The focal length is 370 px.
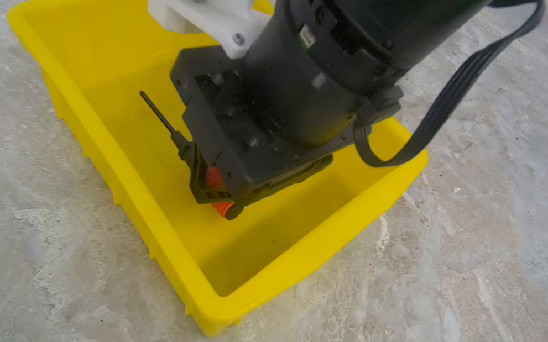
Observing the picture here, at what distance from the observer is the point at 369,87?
14.8 cm

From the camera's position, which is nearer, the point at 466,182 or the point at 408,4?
the point at 408,4

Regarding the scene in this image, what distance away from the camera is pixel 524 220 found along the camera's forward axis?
1.101 ft

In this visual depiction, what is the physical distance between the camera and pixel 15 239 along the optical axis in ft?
0.752

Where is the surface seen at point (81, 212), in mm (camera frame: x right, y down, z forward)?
(-132, 27, 248)

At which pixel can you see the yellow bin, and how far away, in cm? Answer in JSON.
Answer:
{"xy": [309, 264], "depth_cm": 18.4}

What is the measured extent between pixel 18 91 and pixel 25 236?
0.125 m

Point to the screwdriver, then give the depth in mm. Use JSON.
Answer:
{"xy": [159, 117], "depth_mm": 304}

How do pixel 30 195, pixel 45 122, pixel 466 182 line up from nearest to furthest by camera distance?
pixel 30 195
pixel 45 122
pixel 466 182

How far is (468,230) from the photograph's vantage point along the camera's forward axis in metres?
0.315

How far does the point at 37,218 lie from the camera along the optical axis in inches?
9.43

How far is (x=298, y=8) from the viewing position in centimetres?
14.6

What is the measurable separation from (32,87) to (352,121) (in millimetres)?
270

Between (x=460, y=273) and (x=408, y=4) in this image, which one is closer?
(x=408, y=4)

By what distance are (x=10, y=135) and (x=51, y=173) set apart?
1.83 inches

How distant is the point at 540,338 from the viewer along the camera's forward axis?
10.72 inches

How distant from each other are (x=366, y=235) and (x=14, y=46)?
332 mm

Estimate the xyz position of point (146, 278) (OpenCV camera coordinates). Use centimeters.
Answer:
(-8.2, 6.5, 23.3)

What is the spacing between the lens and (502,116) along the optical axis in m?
0.417
